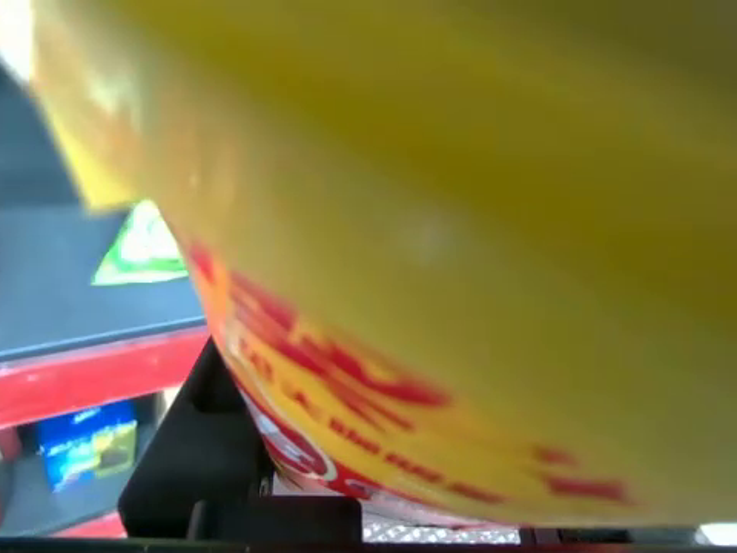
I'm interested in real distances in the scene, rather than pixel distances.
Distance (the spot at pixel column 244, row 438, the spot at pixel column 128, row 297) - 31 cm
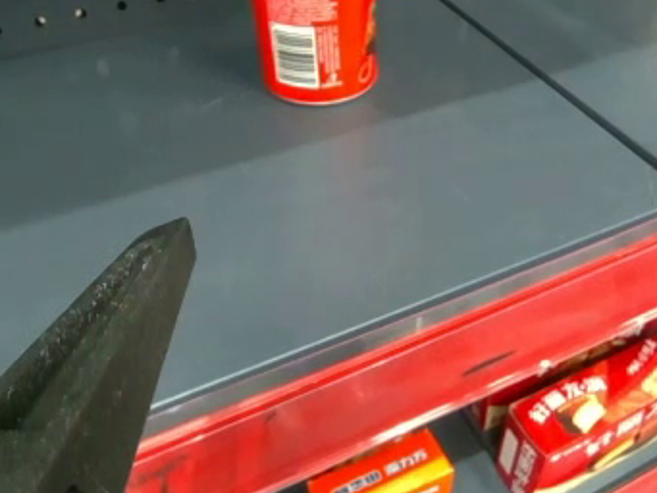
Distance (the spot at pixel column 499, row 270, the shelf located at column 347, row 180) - 9 cm
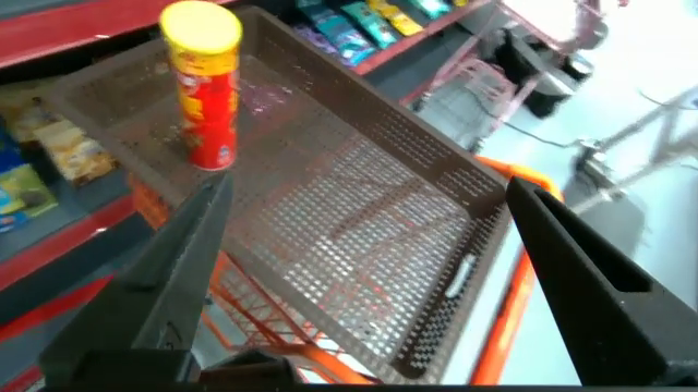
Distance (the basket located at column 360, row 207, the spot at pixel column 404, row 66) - 156 cm
